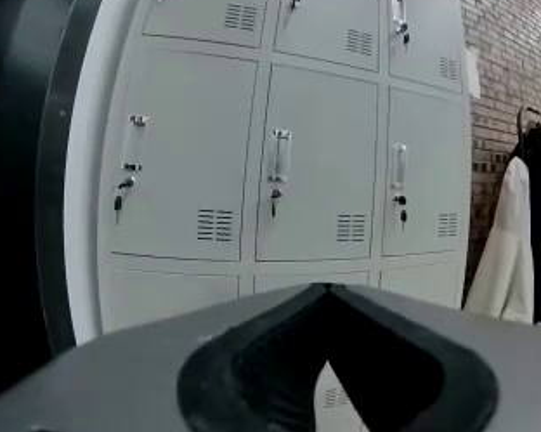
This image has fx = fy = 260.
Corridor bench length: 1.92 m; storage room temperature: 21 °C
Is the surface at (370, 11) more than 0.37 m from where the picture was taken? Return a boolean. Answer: true
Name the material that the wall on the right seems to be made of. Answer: Brick
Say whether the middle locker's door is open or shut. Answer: Shut
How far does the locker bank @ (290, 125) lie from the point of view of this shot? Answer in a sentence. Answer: From the viewpoint of this photo, the locker bank @ (290, 125) is 0.521 m away.
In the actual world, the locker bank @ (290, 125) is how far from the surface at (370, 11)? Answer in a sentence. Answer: In the real scene, the locker bank @ (290, 125) and the surface at (370, 11) are separated by 0.388 m, point to point.
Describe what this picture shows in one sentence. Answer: A bank of pale grey lockers with keys hanging from their locks stands beside a brick wall where a white garment hangs, with part of a dark gripper in the foreground.
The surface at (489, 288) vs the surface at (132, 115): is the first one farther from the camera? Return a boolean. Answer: true
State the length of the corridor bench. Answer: The corridor bench is 1.92 m long.
